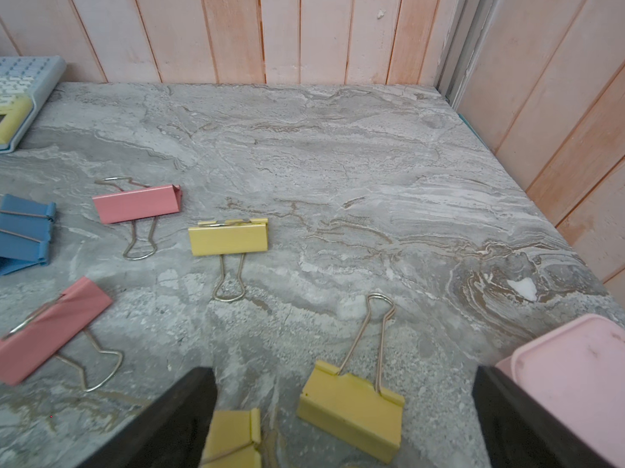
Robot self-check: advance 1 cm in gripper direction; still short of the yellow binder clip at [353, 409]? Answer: Yep
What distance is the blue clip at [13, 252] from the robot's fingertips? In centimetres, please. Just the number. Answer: 22.5
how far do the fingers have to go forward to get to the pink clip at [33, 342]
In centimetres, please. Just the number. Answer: 3.9
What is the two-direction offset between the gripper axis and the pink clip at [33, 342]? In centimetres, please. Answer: left: 16.0; down: 2.9
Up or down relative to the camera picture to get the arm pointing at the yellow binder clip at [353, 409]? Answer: down
